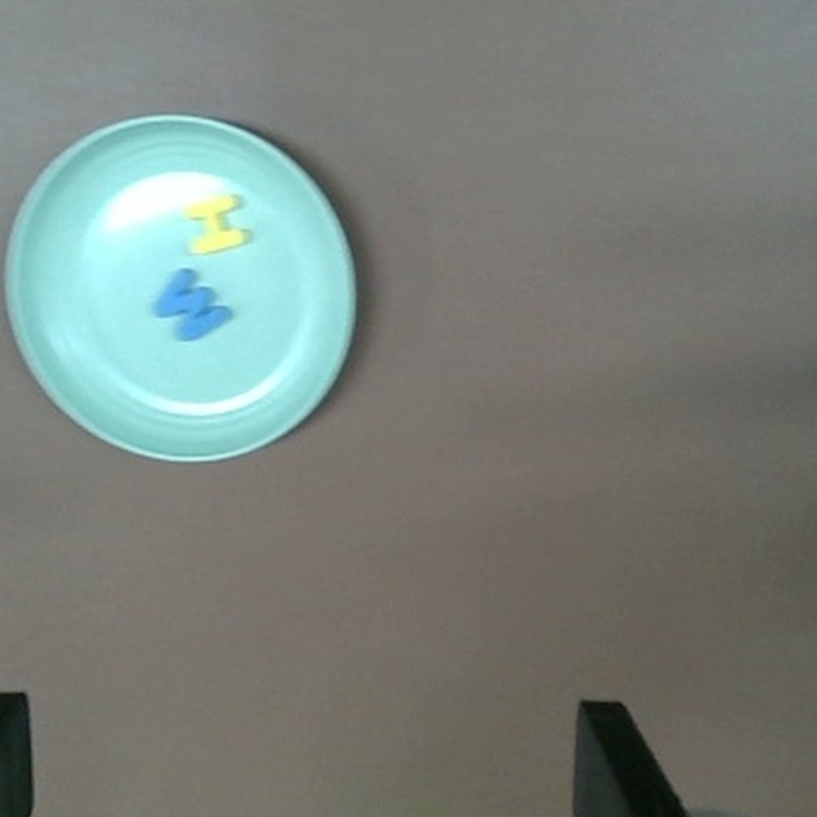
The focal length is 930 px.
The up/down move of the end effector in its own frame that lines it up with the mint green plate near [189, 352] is 0.054 m up.
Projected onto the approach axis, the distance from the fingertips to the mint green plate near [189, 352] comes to 0.399 m.
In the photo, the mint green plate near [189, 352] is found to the left of the gripper.
